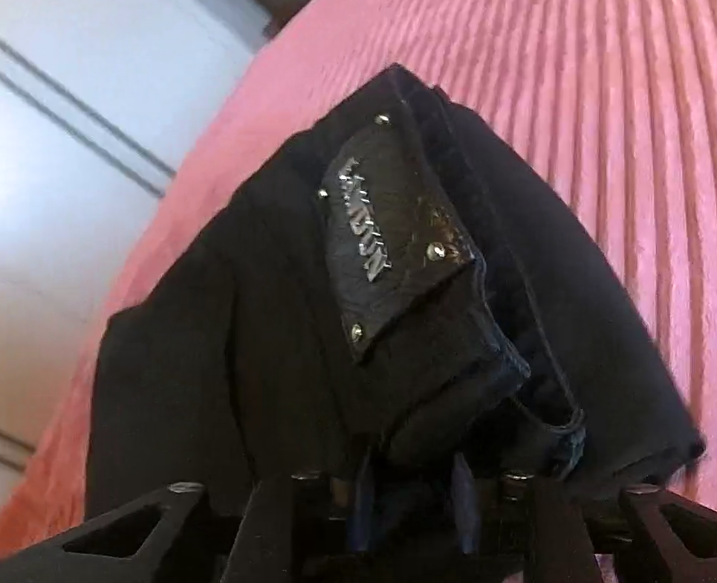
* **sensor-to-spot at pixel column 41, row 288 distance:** 1.31 m
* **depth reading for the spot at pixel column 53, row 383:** 1.36 m
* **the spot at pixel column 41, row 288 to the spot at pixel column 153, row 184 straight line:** 0.41 m
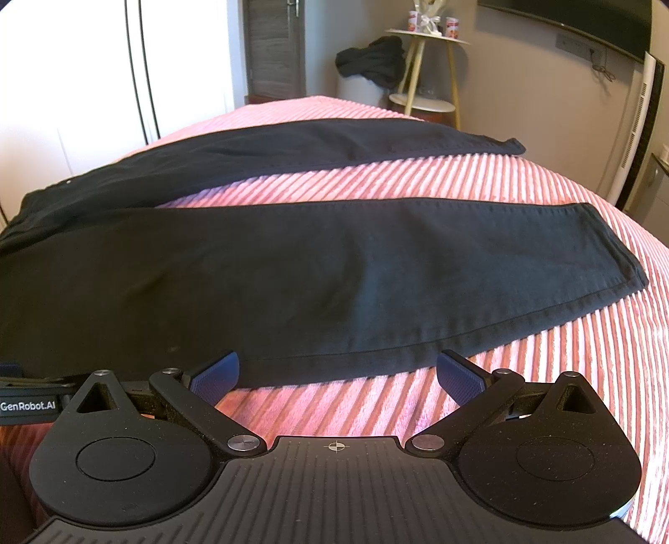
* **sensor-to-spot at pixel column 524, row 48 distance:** 1.12 m
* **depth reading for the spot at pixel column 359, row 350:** 0.21 m
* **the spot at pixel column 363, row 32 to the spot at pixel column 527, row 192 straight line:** 2.13 m
